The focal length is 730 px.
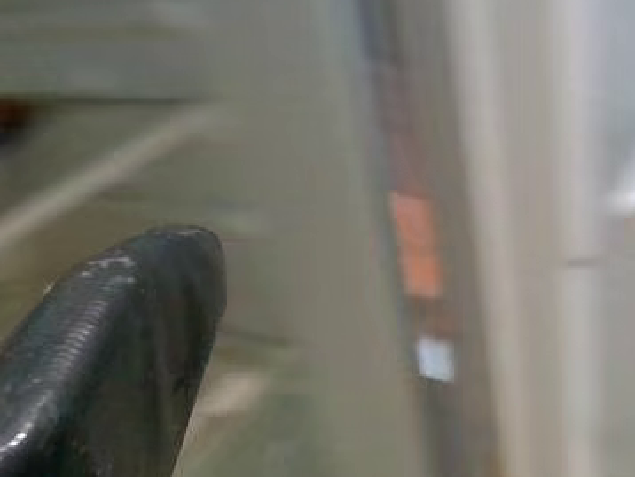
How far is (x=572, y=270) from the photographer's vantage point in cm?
32.4

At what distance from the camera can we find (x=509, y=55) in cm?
30.4

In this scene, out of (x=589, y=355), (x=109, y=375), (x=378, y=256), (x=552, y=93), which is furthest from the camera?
(x=378, y=256)

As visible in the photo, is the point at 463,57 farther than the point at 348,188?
No

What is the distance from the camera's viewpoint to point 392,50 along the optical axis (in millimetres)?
339

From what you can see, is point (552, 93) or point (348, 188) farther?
point (348, 188)

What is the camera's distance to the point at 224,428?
418 millimetres

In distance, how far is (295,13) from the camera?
1.169 ft

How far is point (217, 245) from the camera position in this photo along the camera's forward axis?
0.343 ft

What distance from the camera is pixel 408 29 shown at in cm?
32.8

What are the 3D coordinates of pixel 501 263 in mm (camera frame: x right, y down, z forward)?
(97, 13, 376)

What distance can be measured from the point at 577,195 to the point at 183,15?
0.228 meters

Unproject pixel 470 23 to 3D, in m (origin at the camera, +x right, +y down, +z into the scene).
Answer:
(0.067, -0.095, 0.310)

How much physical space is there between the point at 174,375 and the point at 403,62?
0.278 m

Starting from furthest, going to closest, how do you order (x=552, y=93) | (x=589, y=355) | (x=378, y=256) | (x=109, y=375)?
(x=378, y=256) > (x=589, y=355) > (x=552, y=93) > (x=109, y=375)

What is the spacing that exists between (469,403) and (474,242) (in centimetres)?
13.1

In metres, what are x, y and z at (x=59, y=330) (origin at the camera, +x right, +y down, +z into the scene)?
(-0.024, 0.008, 0.070)

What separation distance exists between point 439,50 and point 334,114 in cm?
7.4

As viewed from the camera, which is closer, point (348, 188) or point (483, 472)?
point (348, 188)

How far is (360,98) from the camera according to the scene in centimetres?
36.4

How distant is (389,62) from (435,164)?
0.188 feet

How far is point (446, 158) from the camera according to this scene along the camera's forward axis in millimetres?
360

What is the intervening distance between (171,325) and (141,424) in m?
0.013
